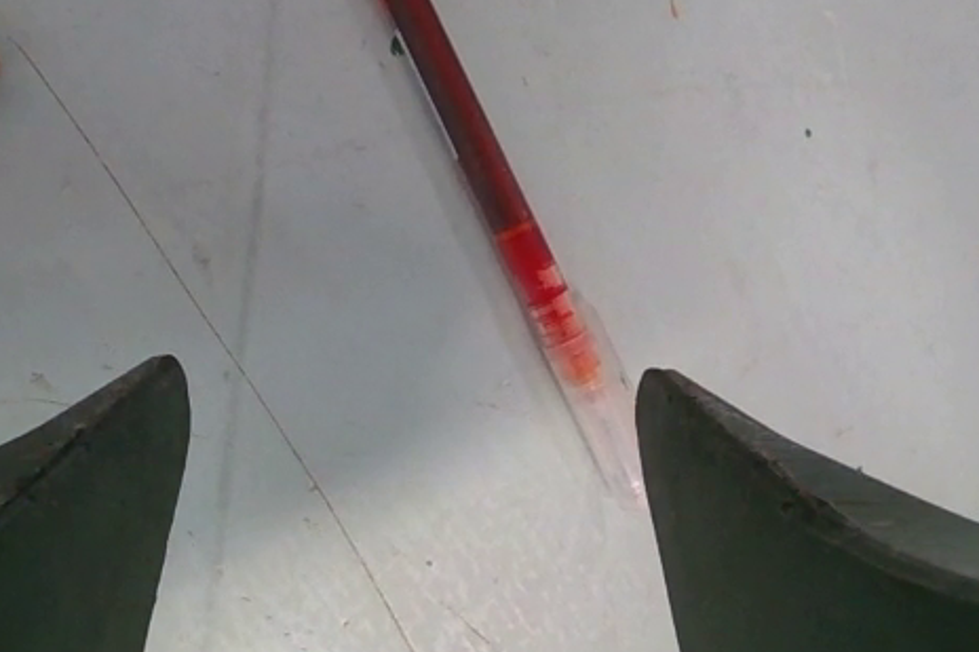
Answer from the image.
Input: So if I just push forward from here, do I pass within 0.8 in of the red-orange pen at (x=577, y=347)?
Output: no
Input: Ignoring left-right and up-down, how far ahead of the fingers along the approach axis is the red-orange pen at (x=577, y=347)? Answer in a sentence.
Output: The red-orange pen at (x=577, y=347) lies ahead of the gripper tips, along the gripper axis, by 1.2 in.
